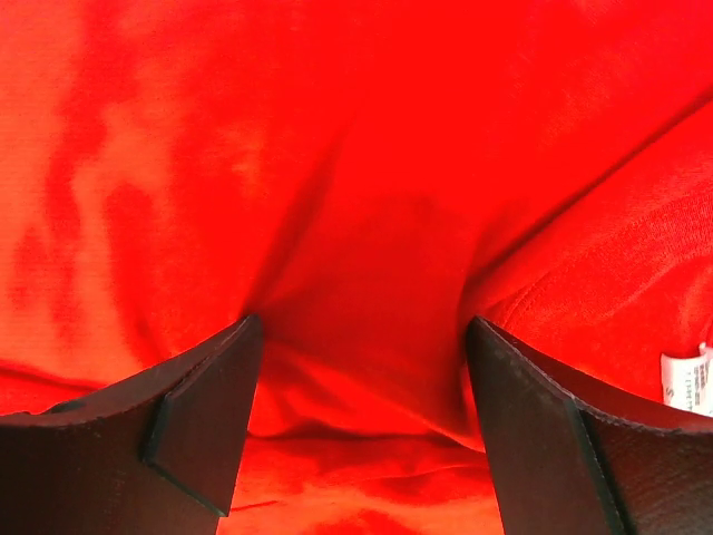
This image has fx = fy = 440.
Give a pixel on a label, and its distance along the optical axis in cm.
(689, 385), 14.7 cm
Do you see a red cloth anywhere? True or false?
true
